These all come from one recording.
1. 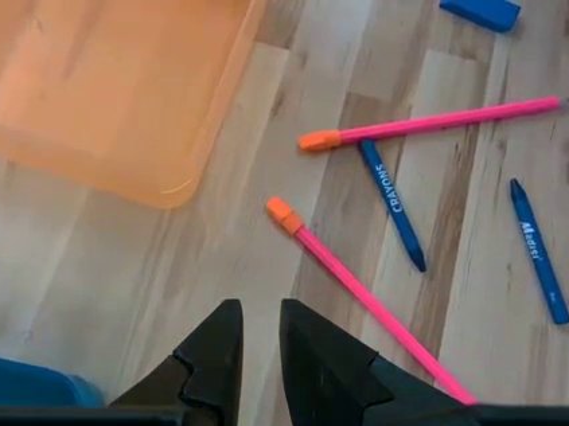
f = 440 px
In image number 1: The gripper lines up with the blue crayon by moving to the right.
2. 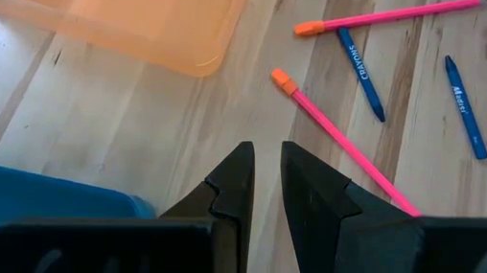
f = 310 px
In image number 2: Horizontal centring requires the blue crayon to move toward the left.
